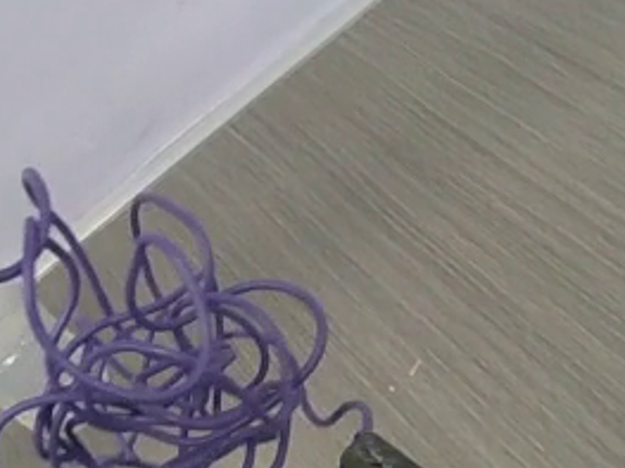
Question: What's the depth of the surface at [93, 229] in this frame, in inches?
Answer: 26.2 in

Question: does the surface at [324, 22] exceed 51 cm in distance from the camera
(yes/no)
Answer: yes

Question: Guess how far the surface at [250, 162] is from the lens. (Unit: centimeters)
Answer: 65.1 cm

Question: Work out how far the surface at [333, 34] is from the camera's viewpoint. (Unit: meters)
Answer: 0.695 m

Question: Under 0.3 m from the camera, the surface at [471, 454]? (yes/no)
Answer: no

